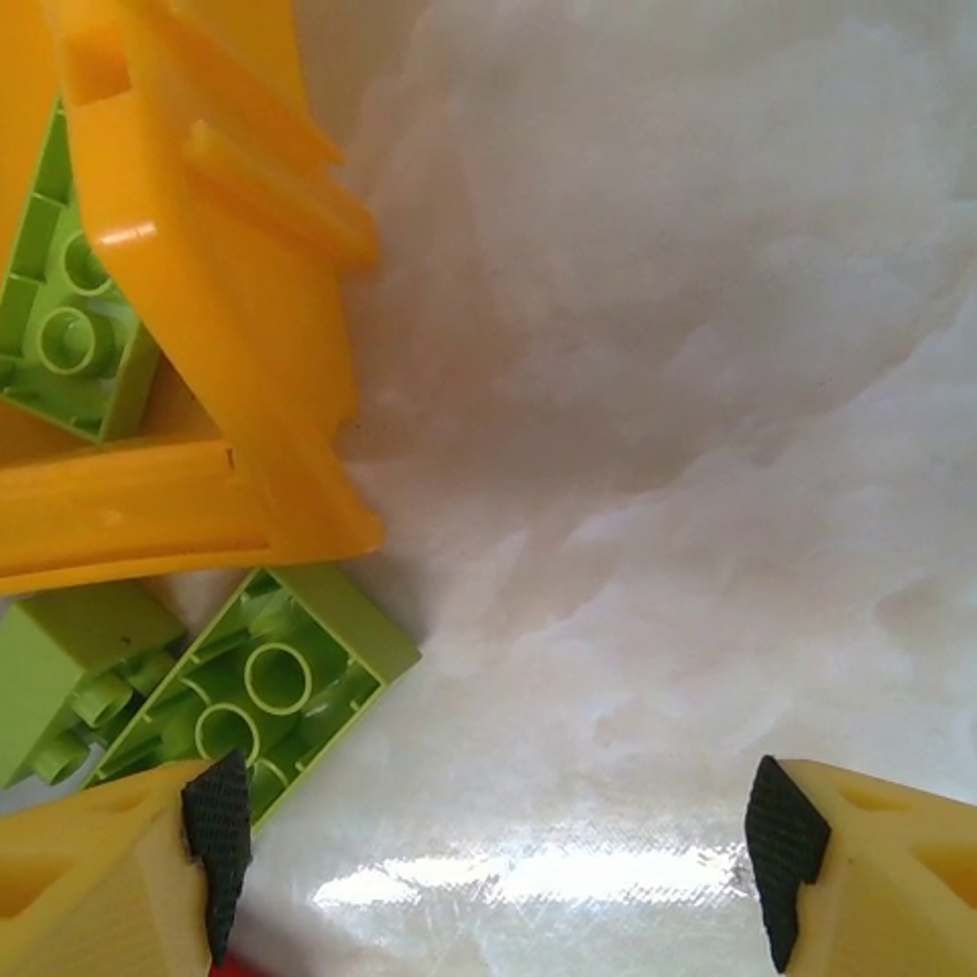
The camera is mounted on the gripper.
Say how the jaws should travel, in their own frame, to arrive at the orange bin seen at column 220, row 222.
In the end effector's own frame, reaching the orange bin seen at column 220, row 222 takes a move of 33 millimeters to the left, 60 millimeters up and 34 millimeters forward.
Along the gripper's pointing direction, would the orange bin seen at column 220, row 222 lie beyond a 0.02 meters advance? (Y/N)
Y
